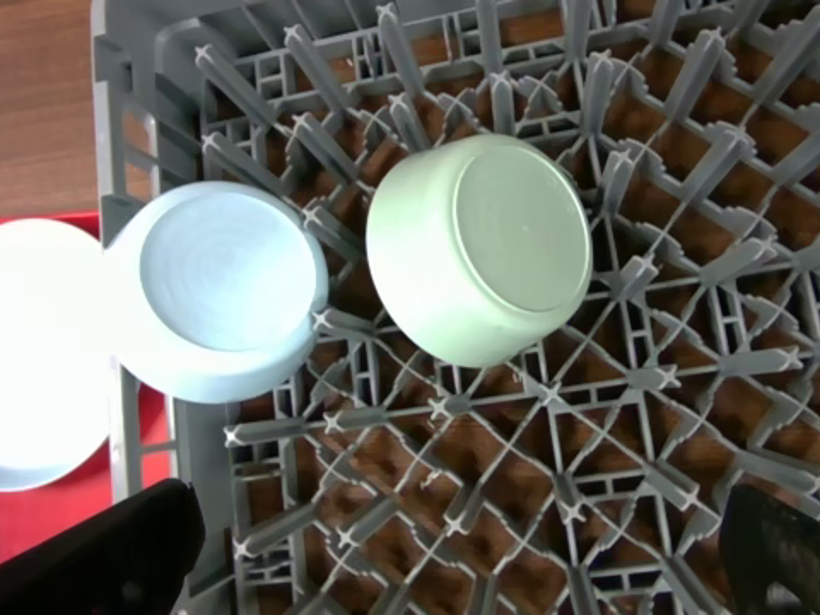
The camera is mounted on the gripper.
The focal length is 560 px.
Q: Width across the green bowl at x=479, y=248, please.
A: 0.11 m
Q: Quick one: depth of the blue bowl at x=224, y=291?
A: 0.26 m
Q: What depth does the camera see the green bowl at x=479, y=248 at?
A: 0.24 m
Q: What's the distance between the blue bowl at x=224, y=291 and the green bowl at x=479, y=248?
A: 0.12 m
